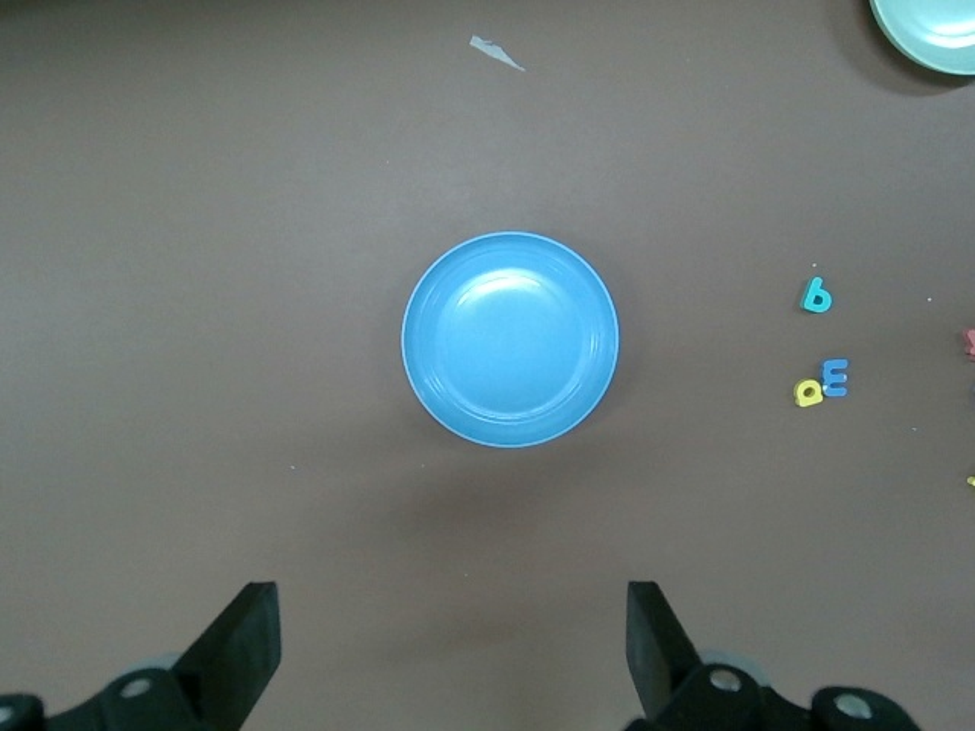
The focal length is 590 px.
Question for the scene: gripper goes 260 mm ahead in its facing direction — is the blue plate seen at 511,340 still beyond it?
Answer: yes
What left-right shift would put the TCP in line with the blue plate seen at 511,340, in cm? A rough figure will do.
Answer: Roughly 3 cm to the right.
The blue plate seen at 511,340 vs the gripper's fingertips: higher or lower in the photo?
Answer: The blue plate seen at 511,340 is higher in the photo.
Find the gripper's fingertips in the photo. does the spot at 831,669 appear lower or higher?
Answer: In the photo, the spot at 831,669 appears lower than the gripper's fingertips.
